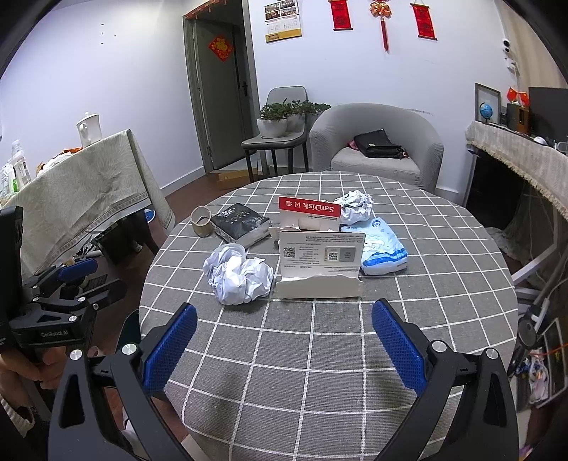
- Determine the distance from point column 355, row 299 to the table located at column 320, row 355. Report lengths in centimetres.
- Roughly 6.3 centimetres in a straight line.
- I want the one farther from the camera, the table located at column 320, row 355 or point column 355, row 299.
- Point column 355, row 299 is more distant.
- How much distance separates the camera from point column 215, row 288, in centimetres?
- That's 18.5 centimetres.
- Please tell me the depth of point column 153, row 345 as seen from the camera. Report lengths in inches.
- 2.7 inches or so.
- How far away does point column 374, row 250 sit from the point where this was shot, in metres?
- Depth: 0.203 metres.
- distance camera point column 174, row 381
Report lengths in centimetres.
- That's 12.6 centimetres.
